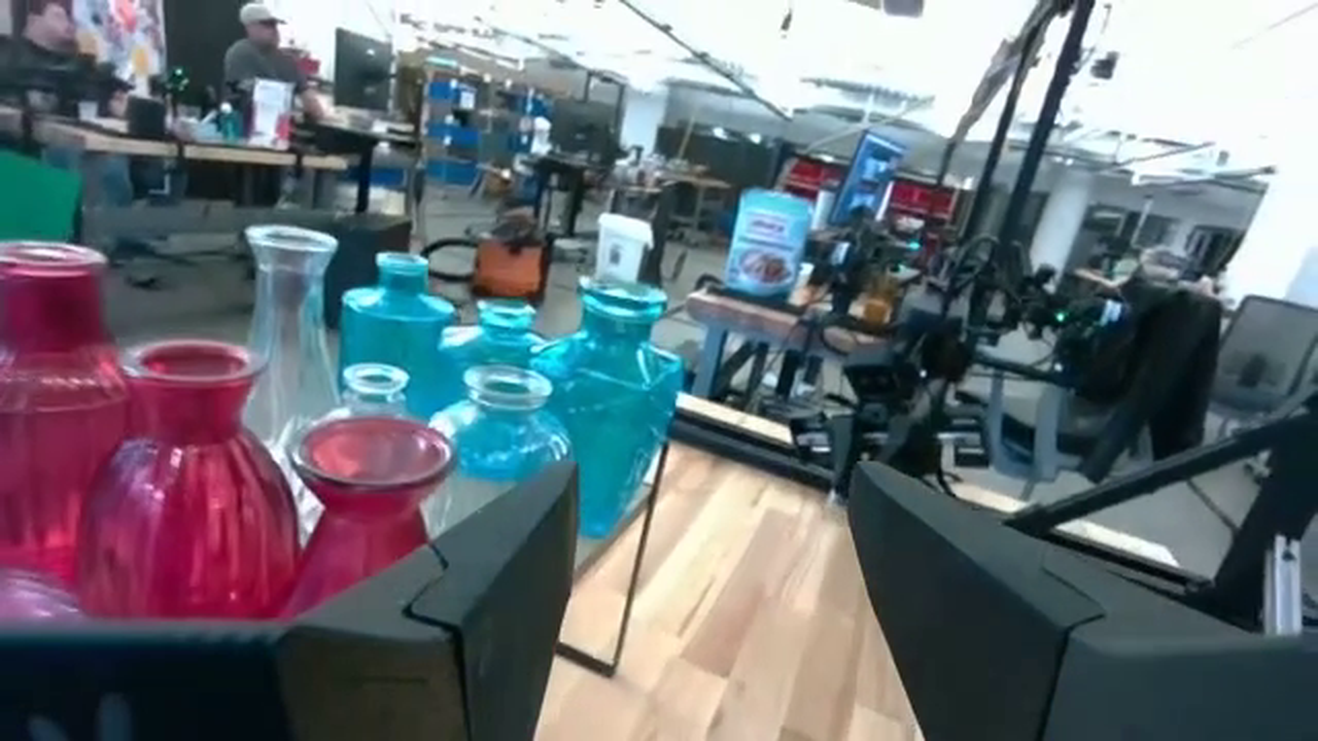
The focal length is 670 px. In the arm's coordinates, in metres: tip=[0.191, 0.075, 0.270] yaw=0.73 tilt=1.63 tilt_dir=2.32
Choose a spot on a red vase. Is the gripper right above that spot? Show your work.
Red vase: at (190, 517)
Going straight down, the gripper lands: below the image
Gap right in the image ≈ -0.139 m
Gap up in the image ≈ 0.074 m
Image right, in the arm's axes = (cos(yaw), sin(yaw)) = (cos(0.73), sin(0.73)) = (0.745, 0.667)
Image up, in the arm's axes = (-sin(yaw), cos(yaw)) = (-0.667, 0.745)
Move = gap right * image right + gap up * image up = -0.139 * (0.745, 0.667) + 0.074 * (-0.667, 0.745) = (-0.153, -0.038) m
New position = tip + move = (0.191, 0.075) + (-0.153, -0.038) = (0.038, 0.037) m
Length of the move = sqrt((-0.153)^2 + (-0.038)^2) = 0.158 m
Lined up (within 0.02 m)? 0.158 >= 0.02, so no
